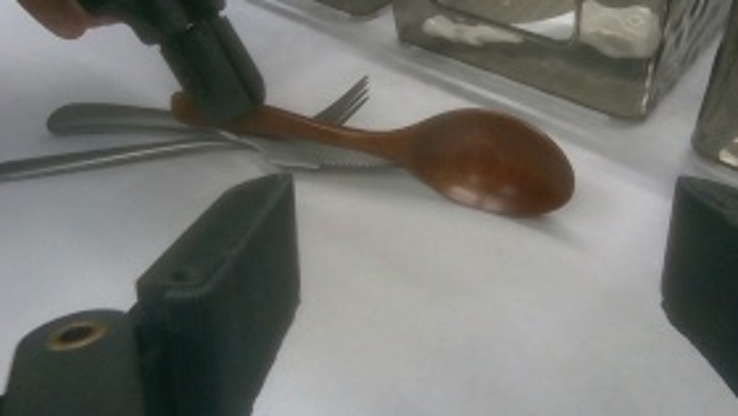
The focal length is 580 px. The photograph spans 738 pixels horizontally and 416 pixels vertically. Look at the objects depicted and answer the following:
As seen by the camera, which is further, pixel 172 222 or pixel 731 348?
pixel 172 222

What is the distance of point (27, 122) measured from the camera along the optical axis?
0.325 metres

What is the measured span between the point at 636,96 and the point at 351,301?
15.0 centimetres

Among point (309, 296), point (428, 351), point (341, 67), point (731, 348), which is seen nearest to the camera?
point (731, 348)

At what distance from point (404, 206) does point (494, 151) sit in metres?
0.044

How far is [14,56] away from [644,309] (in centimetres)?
39.3

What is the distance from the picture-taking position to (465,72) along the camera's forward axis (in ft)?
0.967

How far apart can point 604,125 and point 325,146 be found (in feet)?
0.413

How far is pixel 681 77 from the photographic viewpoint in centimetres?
26.2

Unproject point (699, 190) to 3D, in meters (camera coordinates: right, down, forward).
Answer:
(0.054, -0.003, 0.088)

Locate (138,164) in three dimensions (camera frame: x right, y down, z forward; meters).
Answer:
(-0.109, -0.021, 0.284)

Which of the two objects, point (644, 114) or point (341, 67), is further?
point (341, 67)

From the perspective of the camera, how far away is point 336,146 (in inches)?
9.70

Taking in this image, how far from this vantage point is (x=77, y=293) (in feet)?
0.765

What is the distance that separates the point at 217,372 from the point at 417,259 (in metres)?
0.151

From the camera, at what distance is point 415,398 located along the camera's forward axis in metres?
0.179

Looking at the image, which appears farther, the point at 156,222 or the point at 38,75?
the point at 38,75

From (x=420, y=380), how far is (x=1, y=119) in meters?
0.280

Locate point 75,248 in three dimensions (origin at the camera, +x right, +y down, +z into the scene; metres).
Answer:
(-0.120, 0.016, 0.250)

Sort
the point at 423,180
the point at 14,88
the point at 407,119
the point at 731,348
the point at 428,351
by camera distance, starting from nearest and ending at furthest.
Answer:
1. the point at 731,348
2. the point at 428,351
3. the point at 423,180
4. the point at 407,119
5. the point at 14,88

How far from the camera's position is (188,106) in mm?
271

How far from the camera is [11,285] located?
24.2 cm

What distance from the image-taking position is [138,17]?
224mm
